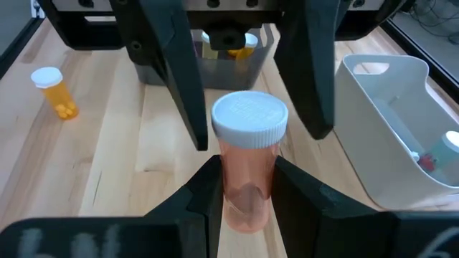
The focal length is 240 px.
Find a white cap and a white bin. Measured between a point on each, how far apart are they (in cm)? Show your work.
White cap: pixel (249, 112), depth ≈ 7.6 cm
White bin: pixel (370, 113), depth ≈ 25.6 cm
Gap across the image ≈ 15.0 cm
Depth gap = 25.6 − 7.6 = 18.0 cm
Distance = √(gap across the image² + depth gap²) = √(15.0² + 18.0²) = 23.4 cm
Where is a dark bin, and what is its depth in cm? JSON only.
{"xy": [230, 74], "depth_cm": 32.8}
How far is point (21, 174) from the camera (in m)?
0.235
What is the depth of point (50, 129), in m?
0.271
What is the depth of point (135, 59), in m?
0.122
